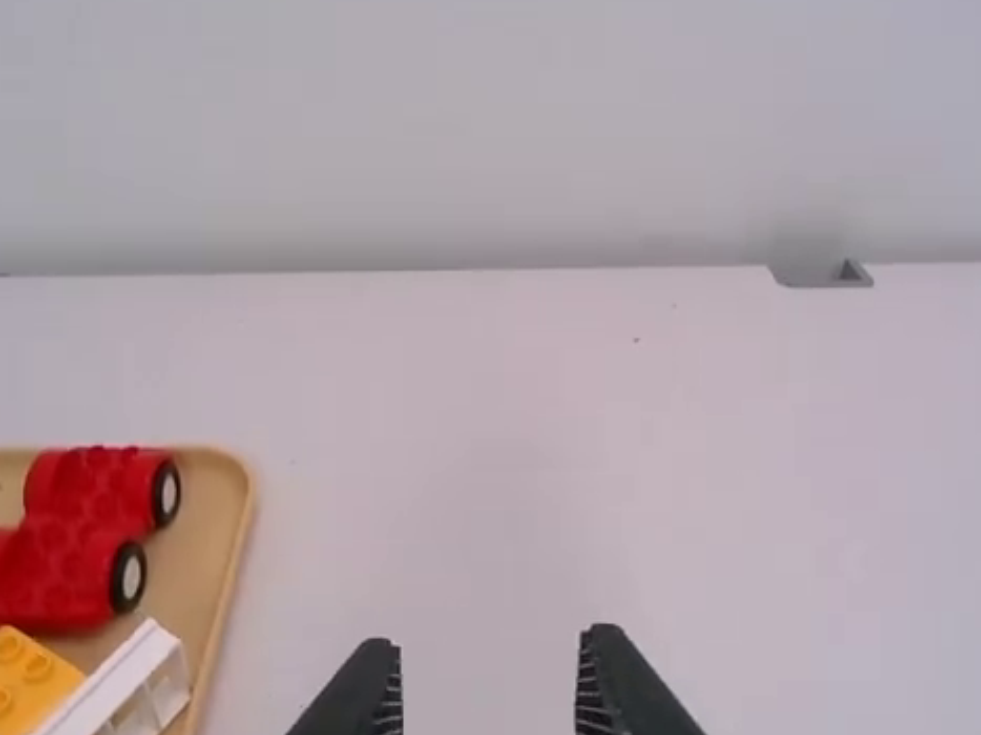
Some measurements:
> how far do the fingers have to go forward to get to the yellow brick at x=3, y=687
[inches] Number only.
5.4
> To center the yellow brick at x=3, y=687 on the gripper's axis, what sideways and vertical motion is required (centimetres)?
17.0 left; 14.9 down
